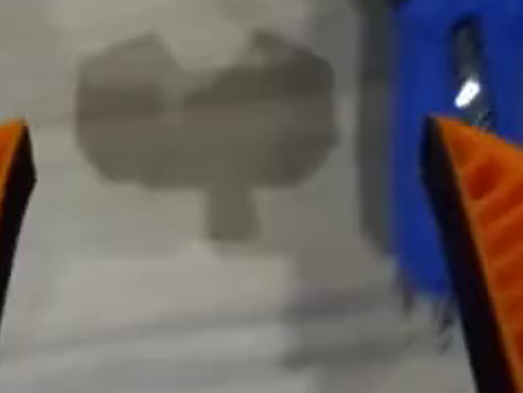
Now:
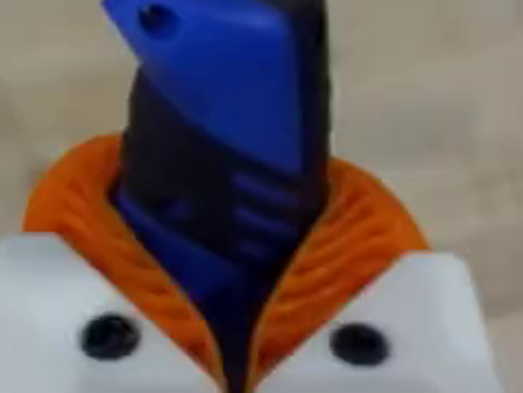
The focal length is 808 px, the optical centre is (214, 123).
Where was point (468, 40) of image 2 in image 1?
out of view
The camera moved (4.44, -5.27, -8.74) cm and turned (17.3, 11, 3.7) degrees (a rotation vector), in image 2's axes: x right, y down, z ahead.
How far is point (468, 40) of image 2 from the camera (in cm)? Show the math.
In image 1: out of view, so can't triangulate
Depth ≈ 44.0 cm
